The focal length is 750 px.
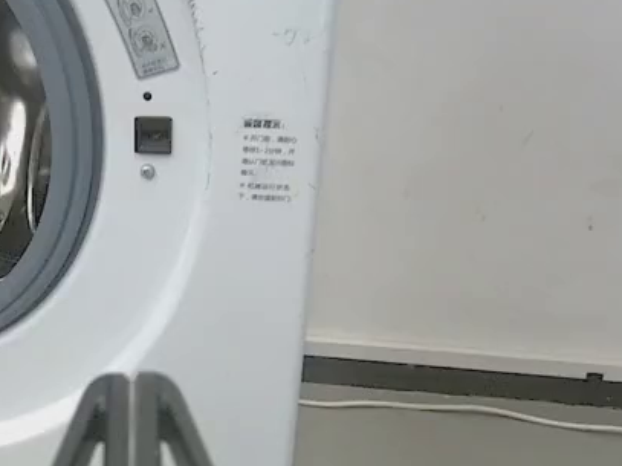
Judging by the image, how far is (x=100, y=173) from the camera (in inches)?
18.03

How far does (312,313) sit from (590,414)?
14.94 inches

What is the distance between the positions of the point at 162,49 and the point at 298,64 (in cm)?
7.7

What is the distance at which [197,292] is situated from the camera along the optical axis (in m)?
0.457

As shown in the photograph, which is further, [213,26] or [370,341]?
[370,341]

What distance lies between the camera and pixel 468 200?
999 mm

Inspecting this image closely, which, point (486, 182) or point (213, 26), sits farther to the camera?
point (486, 182)

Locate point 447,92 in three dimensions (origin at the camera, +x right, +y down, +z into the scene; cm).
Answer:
(14.6, -15.6, 95.6)

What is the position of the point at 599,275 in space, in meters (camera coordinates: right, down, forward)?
(0.341, 0.058, 1.029)

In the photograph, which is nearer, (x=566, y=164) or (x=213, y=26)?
(x=213, y=26)

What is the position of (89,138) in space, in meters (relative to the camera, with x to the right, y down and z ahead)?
(-0.131, -0.059, 0.444)

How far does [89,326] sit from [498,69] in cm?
62.4

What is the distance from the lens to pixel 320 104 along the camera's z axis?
42.0cm

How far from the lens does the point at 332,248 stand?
1019 mm

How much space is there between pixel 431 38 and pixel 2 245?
21.38 inches

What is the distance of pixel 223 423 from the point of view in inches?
19.23

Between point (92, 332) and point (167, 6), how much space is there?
209 mm

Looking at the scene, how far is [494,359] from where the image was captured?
3.475 feet

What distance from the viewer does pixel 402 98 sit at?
958mm

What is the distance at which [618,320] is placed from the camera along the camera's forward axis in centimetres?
104.8

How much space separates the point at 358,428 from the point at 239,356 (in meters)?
0.578
